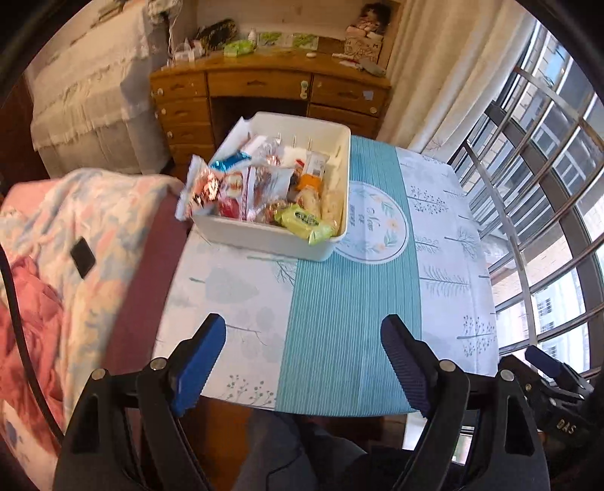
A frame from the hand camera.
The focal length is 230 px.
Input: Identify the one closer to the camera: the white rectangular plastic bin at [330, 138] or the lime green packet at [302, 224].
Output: Comparing how far the white rectangular plastic bin at [330, 138] and the lime green packet at [302, 224] are from the camera, the nearer is the lime green packet.
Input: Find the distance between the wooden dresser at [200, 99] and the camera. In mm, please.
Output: Along the camera's viewing axis, the wooden dresser at [200, 99] is 886 millimetres out.
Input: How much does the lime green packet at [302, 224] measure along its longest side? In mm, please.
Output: The longest measurement of the lime green packet at [302, 224] is around 71 millimetres.
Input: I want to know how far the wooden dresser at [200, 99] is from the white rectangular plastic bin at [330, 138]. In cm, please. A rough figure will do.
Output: The wooden dresser at [200, 99] and the white rectangular plastic bin at [330, 138] are 85 centimetres apart.
